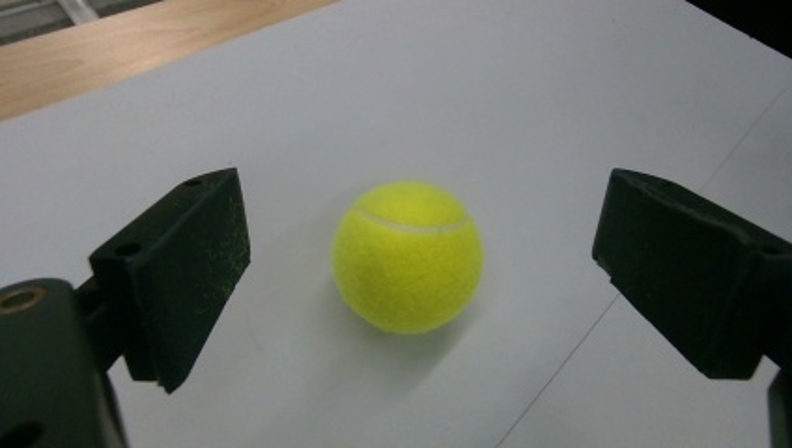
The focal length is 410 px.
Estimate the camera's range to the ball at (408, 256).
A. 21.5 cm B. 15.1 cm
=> B. 15.1 cm
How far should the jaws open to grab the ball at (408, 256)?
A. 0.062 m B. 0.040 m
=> A. 0.062 m
